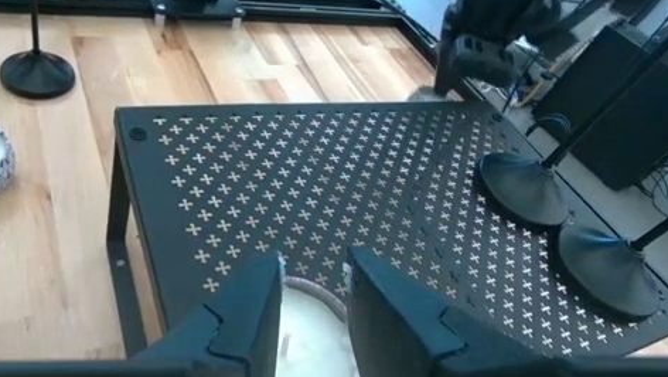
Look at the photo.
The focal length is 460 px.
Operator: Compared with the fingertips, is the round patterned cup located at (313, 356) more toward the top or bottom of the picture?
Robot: bottom
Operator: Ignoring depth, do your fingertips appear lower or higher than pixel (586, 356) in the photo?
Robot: higher
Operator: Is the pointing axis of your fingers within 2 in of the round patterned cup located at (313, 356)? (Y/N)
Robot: N
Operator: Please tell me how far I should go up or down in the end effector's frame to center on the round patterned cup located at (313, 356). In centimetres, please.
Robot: 6 cm down
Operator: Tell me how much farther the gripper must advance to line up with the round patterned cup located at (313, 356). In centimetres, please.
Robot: 4 cm
